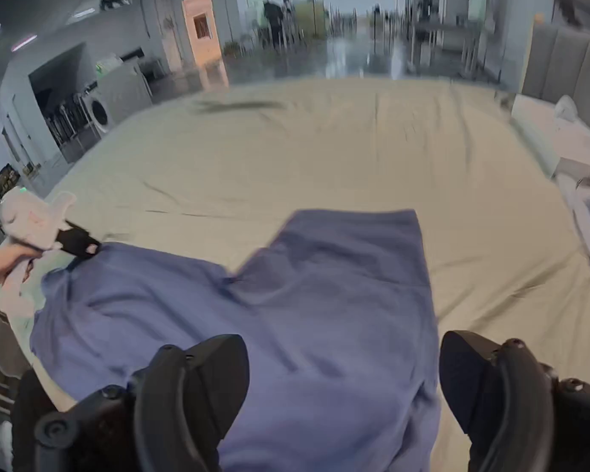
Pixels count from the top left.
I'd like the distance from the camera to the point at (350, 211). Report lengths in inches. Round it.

12 in

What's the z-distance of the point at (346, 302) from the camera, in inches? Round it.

9 in

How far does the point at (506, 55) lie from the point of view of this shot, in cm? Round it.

158 cm

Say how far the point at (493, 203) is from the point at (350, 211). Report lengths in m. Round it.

0.22 m

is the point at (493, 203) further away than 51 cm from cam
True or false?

False

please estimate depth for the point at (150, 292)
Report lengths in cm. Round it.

29 cm

